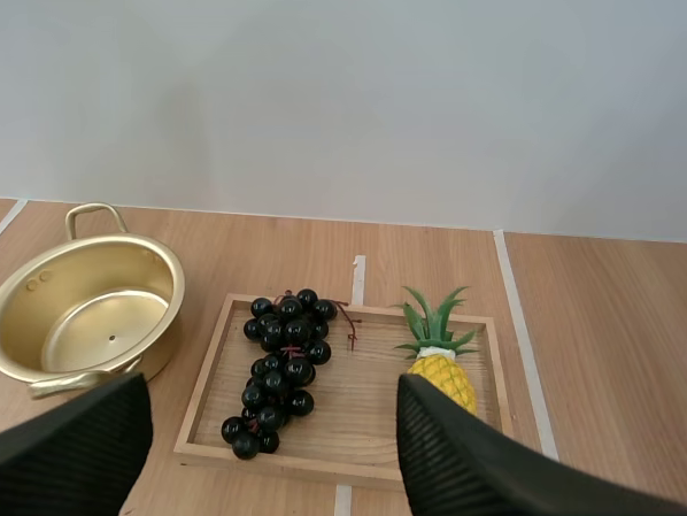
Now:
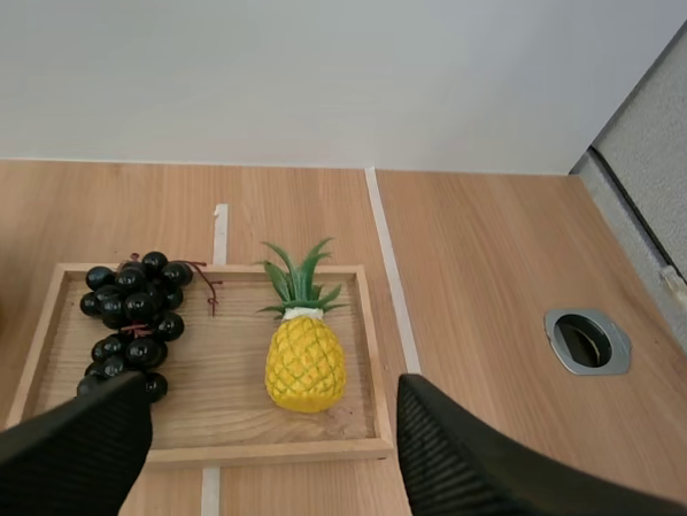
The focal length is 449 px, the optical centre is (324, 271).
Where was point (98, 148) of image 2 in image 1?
[261, 204]
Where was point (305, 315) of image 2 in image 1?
[439, 354]
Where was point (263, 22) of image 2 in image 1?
[413, 103]
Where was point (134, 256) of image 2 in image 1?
[288, 293]
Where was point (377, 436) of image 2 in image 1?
hidden
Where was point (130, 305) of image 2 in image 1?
[290, 329]
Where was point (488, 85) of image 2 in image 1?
[625, 154]
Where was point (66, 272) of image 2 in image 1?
[234, 301]
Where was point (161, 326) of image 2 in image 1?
[312, 351]
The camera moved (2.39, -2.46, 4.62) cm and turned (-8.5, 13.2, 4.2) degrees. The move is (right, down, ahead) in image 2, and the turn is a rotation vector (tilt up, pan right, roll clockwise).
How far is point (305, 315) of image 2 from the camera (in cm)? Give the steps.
In image 1: (439, 354)
Lens distortion: small
Without the rotation = (439, 354) rotated by (8.5, -13.2, -4.2) degrees = (335, 280)
Disparity in y = 280 - 315 = -35 px
Pixels from centre = 280 - 271 = 9 px
Depth = (focal length * move down - pixels from centre * move ahead) / disparity = (449 * (-2.46) - 9 * 4.62) / (-35) = (-1104.54 - 41.58) / (-35) = -1146.12 / (-35) = 32.7 cm
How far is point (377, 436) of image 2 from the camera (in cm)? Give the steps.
In image 1: hidden, so can't triangulate
Depth ≈ 32.8 cm
